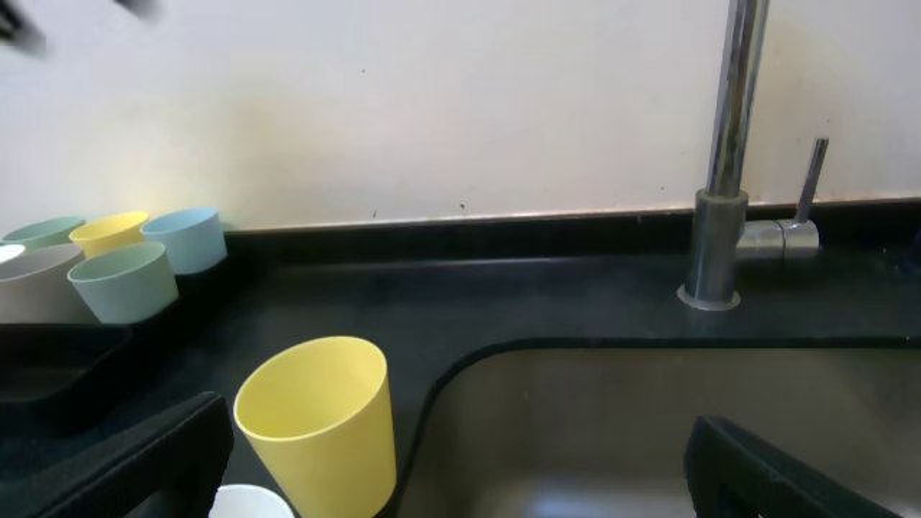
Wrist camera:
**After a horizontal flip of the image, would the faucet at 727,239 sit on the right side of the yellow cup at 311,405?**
No.

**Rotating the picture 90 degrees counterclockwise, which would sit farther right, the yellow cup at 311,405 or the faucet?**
The yellow cup.

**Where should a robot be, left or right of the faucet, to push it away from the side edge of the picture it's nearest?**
Right.

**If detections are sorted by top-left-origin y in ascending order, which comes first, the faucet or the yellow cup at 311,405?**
The faucet.

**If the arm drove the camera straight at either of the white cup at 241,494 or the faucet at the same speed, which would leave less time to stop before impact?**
The white cup.

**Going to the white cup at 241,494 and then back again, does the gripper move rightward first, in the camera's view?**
No.

